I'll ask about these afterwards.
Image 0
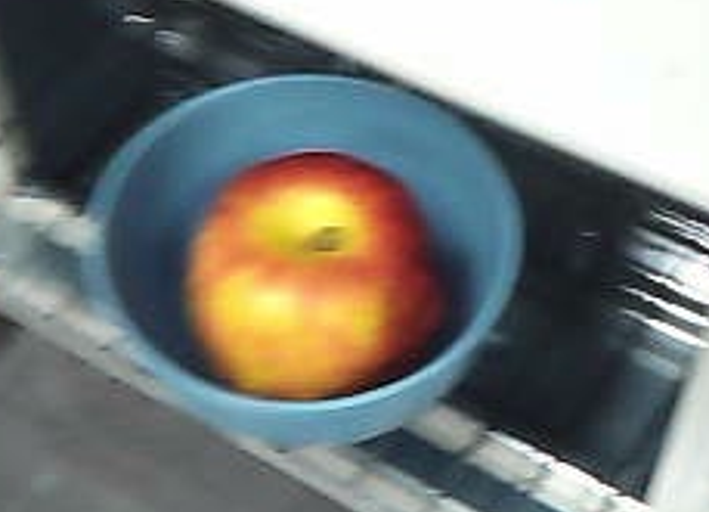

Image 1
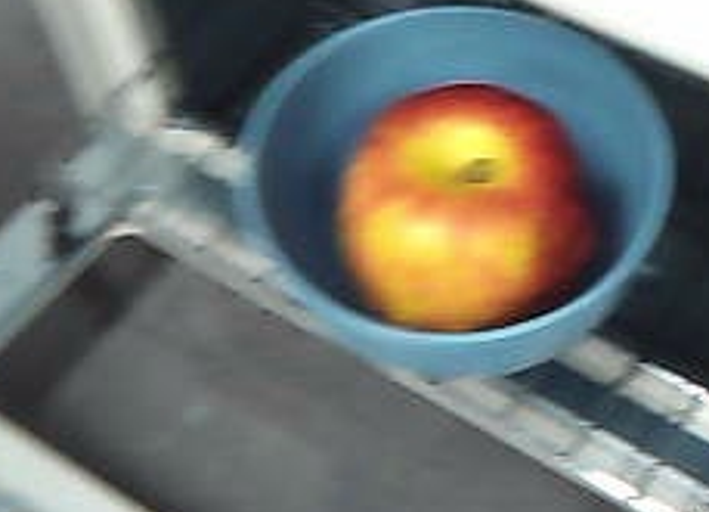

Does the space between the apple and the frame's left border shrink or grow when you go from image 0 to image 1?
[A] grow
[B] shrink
[A] grow

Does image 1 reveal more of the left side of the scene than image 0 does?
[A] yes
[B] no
[A] yes

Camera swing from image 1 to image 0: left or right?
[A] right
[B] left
[A] right

